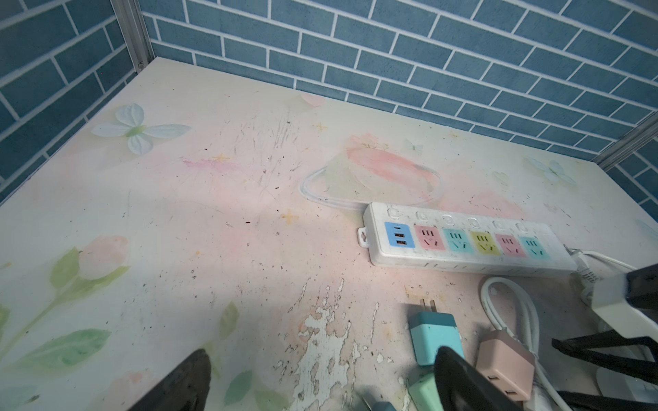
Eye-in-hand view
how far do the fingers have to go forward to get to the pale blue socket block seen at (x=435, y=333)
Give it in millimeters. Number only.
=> 96
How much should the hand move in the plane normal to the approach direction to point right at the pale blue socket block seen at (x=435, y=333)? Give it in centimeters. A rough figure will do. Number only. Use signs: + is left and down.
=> (-11, 11)
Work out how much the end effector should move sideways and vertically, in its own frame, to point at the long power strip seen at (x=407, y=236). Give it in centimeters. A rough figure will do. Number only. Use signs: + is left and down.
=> (-11, 6)
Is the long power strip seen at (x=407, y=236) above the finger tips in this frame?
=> yes
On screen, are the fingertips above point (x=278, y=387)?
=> yes
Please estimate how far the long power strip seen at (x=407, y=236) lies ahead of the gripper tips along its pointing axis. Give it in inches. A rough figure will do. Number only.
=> 7
